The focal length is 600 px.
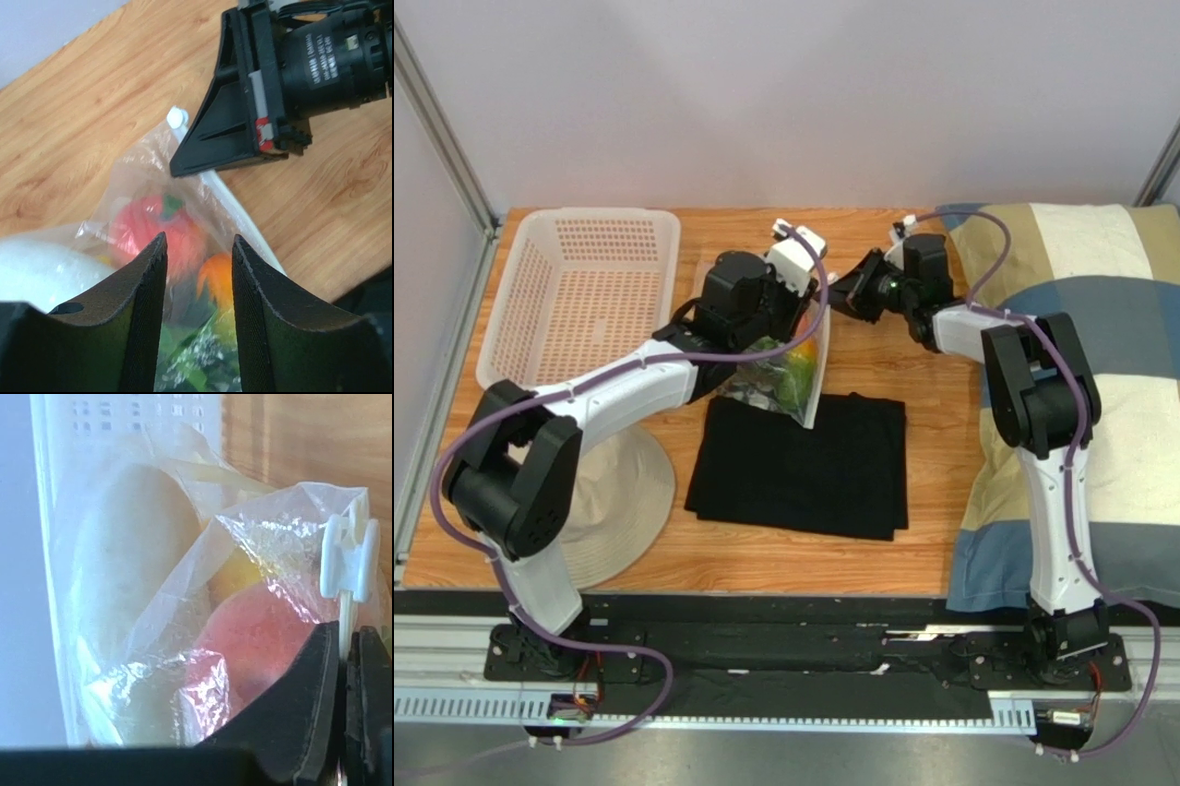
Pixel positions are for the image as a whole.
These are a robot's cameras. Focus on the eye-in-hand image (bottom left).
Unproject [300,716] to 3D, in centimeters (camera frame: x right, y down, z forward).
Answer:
(1.5, 1.9, 8.8)

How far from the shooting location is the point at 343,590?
0.140m

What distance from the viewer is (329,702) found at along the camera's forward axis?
9.3 centimetres

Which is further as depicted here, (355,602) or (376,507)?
(376,507)

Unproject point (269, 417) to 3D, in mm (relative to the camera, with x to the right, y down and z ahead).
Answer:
(39, -93, 320)

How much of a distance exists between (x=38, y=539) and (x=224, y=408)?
0.401 m

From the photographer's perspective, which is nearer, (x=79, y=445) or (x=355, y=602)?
(x=355, y=602)

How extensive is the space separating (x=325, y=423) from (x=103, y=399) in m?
0.134

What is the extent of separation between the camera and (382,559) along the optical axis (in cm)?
22.3

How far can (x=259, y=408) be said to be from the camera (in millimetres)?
334

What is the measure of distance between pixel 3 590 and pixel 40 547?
0.064 m

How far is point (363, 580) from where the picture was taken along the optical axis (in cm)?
13.7

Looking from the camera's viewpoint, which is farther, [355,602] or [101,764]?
[355,602]

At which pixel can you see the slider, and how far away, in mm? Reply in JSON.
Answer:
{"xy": [347, 558], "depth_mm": 140}

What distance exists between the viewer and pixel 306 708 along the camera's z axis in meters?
0.091

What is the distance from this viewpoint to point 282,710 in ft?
0.300

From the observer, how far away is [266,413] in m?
0.322

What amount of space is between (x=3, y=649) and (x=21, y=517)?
0.156 m
